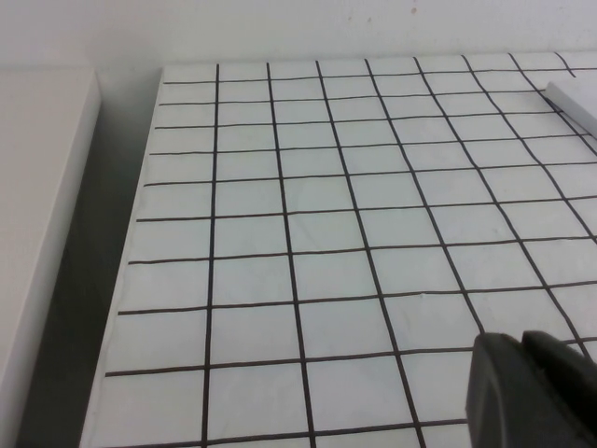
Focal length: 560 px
Please report how much more distance separates the camera from the spot at pixel 250,126 than from the spot at pixel 326,340. ~17.5 centimetres
What's the depth of the spot at pixel 422,367 in this frame? ~30.0 centimetres
checking depth order, the spot at pixel 298,141 or the spot at pixel 27,66 nearer the camera? the spot at pixel 298,141
What's the depth of the spot at pixel 537,158 in this frame? ~45.6 centimetres
Give the depth of the spot at pixel 489,259 relative to the camera. ~36.3 centimetres
distance from the spot at pixel 27,66 to the spot at pixel 250,126? ~24.7 centimetres
Estimate the distance that separates the spot at pixel 326,340 and the spot at pixel 298,141. ~20.8 centimetres
